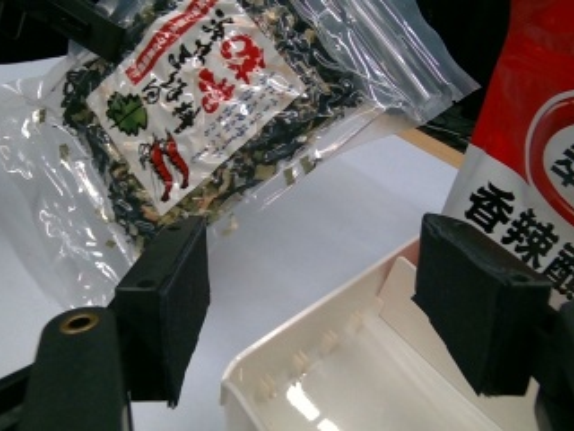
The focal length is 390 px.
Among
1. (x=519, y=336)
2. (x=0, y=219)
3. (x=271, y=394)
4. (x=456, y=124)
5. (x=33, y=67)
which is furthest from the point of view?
(x=456, y=124)

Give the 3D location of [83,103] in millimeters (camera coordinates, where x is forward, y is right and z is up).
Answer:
(265, -140, 77)

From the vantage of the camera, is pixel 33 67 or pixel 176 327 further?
pixel 33 67

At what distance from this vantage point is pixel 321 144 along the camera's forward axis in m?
0.22

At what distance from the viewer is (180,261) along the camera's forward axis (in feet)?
0.26

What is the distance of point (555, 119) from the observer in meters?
0.19

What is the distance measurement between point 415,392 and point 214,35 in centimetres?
25.2

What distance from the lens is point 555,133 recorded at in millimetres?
190

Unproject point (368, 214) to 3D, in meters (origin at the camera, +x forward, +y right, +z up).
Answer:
(0.365, 0.076, 0.001)

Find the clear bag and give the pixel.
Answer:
(208, 108)

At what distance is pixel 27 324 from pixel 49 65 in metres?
0.42

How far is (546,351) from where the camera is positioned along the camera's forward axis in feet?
0.22

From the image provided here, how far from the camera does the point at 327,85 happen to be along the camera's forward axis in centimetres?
22.0

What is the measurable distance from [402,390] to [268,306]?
10.1 cm

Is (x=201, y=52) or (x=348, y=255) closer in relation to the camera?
(x=201, y=52)

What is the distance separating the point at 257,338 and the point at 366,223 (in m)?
0.15

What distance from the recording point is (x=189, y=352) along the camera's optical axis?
8.2 centimetres

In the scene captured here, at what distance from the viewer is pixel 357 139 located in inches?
8.43
